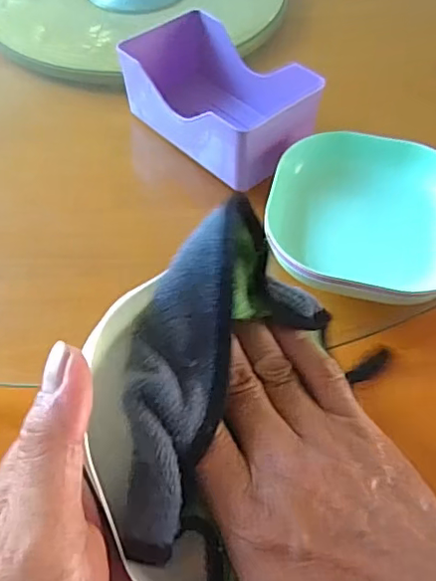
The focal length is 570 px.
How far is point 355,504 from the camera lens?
22.9 centimetres

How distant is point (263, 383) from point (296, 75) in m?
0.255

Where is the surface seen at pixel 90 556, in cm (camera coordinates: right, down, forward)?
(-4.3, 8.9, 19.3)

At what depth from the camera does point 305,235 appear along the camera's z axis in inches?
14.95

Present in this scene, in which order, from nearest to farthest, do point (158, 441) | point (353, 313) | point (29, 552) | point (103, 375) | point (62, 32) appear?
point (29, 552) < point (158, 441) < point (103, 375) < point (353, 313) < point (62, 32)

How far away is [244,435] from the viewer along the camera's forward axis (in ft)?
0.816

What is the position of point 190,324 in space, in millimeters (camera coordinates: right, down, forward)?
(-12, 14, 239)

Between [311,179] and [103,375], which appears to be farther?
[311,179]

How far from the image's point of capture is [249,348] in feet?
0.907

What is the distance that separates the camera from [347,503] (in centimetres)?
22.8

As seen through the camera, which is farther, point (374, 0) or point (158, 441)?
point (374, 0)

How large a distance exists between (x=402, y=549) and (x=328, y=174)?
0.254 m

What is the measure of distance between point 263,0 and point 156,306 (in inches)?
18.68

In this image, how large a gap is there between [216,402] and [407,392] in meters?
0.189

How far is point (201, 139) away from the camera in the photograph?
42.1 centimetres

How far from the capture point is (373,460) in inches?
9.82

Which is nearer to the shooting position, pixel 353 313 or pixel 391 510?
pixel 391 510

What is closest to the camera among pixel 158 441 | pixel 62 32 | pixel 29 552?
pixel 29 552

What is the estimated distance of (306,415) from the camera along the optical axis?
259 millimetres

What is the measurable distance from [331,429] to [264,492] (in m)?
0.045

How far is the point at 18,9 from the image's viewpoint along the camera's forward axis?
1.940 ft

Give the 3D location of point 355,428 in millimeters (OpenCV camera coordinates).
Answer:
(62, 62, 260)
